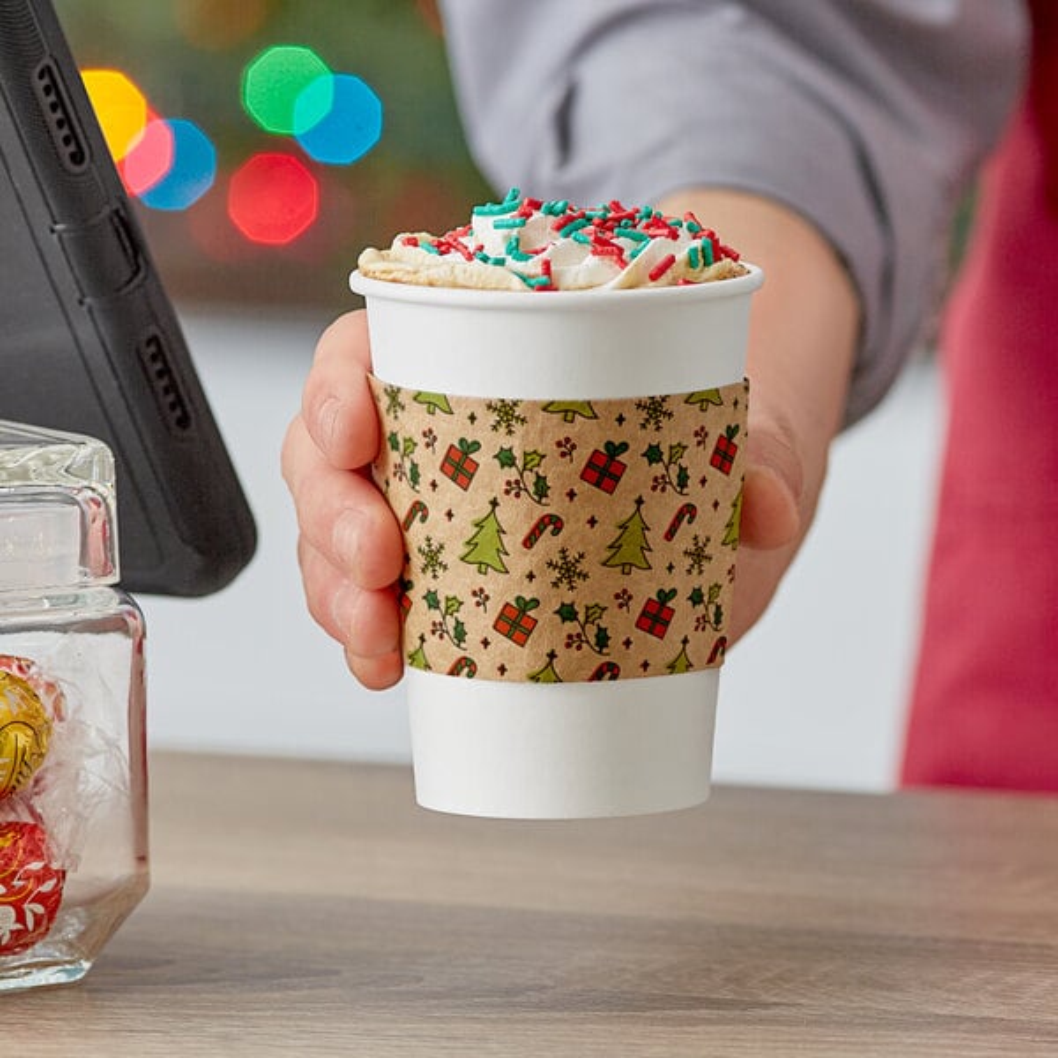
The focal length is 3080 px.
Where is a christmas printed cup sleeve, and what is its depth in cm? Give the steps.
Location: (565, 529)
Endpoints: (402, 526), (737, 536)
Span in pixels = √((737 − 402)² + (536 − 526)²) = 335 px
Real span ≈ 7.2 cm
Distance from the camera = focal length × real span / span in pixels = 3080 × 7.2 / 335 = 66.2 cm
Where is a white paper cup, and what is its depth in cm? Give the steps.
Location: (561, 716)
Endpoints: (556, 293), (561, 817)
Span in pixels = √((561 − 556)² + (817 − 293)²) = 524 px
Real span ≈ 11.4 cm
Distance from the camera = focal length × real span / span in pixels = 3080 × 11.4 / 524 = 67.0 cm
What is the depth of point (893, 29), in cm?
98.2
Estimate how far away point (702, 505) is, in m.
0.67
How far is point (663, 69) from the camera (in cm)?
93.7
